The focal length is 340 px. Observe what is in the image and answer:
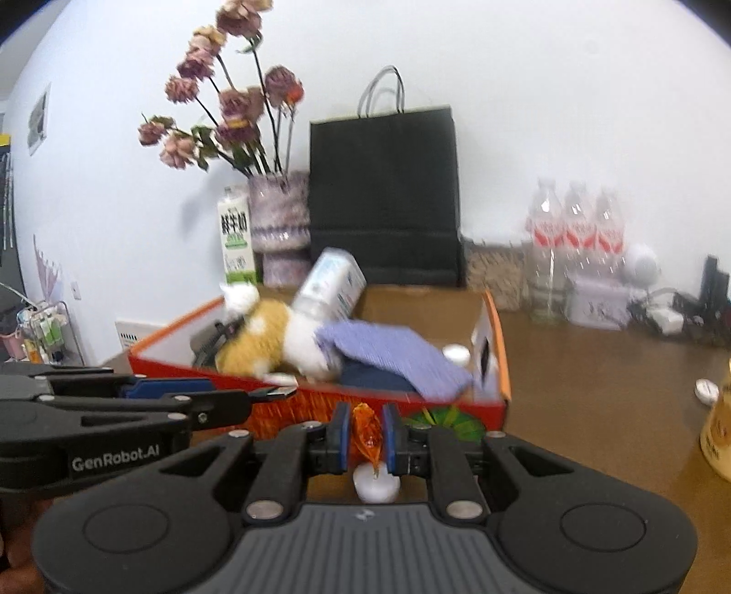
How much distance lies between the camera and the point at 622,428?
23.6 centimetres

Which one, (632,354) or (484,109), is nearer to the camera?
(632,354)

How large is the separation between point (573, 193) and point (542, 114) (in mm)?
157

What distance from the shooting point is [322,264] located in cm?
36.7

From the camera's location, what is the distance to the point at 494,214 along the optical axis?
0.571 meters

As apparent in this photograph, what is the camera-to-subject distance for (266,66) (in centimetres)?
57.2

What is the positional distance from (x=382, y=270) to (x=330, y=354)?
27.6 cm

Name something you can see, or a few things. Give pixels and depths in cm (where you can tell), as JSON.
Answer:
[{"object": "white bottle cap", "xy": [375, 486], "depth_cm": 20.4}, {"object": "small orange wrapped candy", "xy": [365, 432]}]

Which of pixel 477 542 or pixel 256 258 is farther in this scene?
pixel 256 258

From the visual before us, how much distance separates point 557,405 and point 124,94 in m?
1.374

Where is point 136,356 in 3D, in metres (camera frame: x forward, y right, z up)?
(0.264, -0.214, -0.025)

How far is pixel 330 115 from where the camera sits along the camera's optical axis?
1.923 ft

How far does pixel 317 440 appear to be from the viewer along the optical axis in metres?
0.098

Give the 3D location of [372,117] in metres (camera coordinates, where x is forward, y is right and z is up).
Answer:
(0.477, 0.009, 0.347)

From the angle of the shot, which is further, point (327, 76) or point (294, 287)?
point (327, 76)

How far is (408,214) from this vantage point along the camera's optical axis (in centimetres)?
51.2

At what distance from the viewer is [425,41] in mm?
469

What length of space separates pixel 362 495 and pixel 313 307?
0.204 metres
